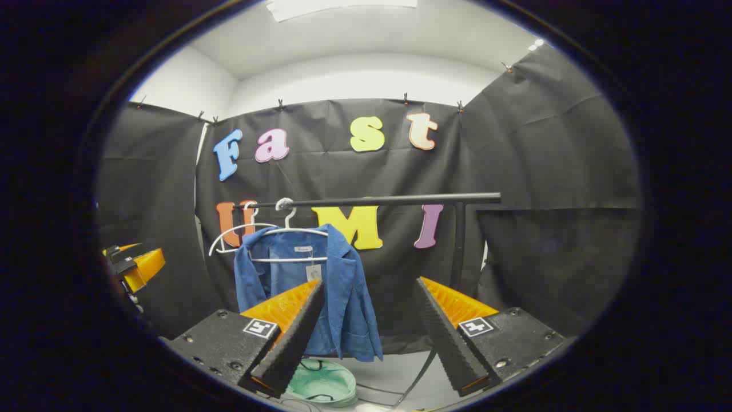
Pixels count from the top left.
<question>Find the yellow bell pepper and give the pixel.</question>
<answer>No yellow bell pepper in view, so I can't say.</answer>
<question>Depth of point (472, 325) from the viewer?</question>
<answer>Around 6.3 centimetres.</answer>
<question>Find the shirt and give the pixel.</question>
<answer>(343, 294)</answer>
